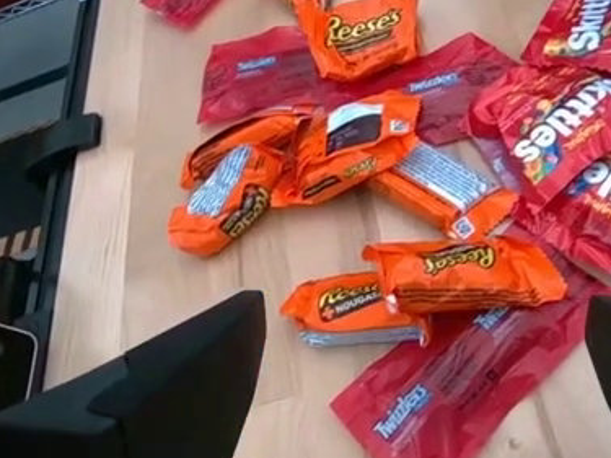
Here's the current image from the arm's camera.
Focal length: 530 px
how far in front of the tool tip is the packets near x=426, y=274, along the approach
8.2 centimetres
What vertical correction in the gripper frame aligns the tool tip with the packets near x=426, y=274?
down by 3.3 centimetres
